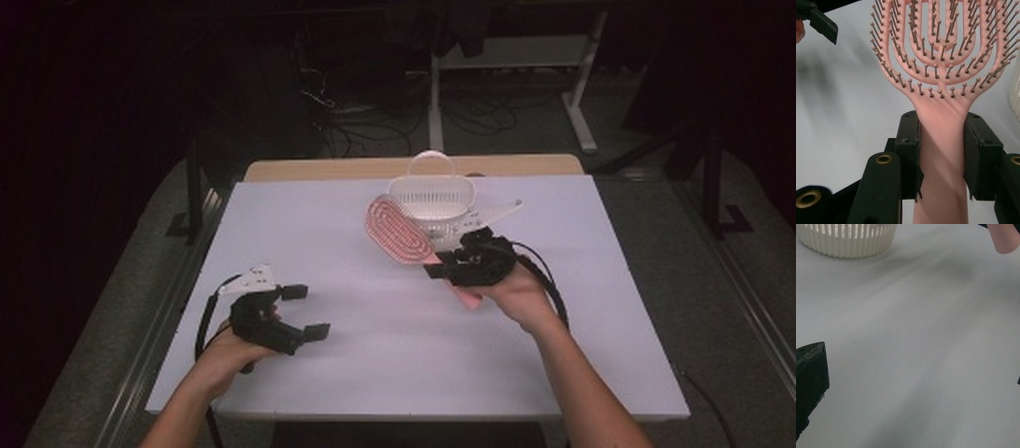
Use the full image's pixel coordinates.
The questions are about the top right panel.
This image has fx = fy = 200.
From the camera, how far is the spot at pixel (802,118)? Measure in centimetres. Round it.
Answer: I'd say 28cm.
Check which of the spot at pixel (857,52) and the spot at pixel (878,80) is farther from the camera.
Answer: I think the spot at pixel (857,52).
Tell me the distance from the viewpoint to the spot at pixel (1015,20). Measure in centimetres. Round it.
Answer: I'd estimate 33cm.
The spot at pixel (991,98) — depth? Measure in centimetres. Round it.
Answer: The camera is 24cm from the spot at pixel (991,98).
